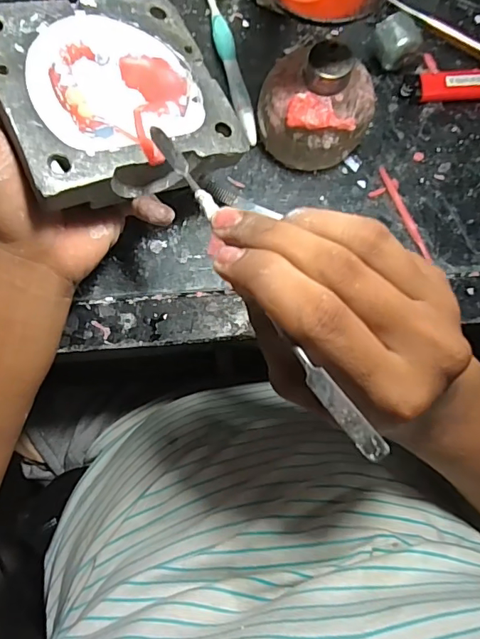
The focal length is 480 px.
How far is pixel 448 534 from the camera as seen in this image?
0.315 meters

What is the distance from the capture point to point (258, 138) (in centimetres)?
36.0

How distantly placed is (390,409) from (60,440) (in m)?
0.380

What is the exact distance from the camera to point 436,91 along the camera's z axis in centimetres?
37.5

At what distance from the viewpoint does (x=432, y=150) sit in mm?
373

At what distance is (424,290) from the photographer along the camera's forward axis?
19.4 centimetres

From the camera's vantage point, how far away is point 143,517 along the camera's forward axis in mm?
324

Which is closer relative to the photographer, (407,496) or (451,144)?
(407,496)

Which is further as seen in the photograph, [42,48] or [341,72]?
[341,72]

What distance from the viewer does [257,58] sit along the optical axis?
0.383 meters

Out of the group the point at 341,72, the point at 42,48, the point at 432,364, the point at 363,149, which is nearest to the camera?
the point at 432,364

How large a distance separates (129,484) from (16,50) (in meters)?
0.284

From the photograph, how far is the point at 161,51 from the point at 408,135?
0.195 meters

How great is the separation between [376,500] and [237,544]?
0.309 ft

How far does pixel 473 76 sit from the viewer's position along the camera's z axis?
0.378 metres

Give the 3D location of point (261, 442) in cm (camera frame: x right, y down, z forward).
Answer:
(1.3, 8.4, 33.0)

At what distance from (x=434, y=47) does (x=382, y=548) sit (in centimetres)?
36.6

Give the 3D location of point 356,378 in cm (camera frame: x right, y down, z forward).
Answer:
(4.1, 2.1, 17.8)

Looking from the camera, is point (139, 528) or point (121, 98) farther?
point (139, 528)

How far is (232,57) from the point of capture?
1.218ft

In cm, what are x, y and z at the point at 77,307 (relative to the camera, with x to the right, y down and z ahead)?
(-11.3, -0.8, 32.1)

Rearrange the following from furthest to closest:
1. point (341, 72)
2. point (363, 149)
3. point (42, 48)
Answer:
point (363, 149) > point (341, 72) > point (42, 48)

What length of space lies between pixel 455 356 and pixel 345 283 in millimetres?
49
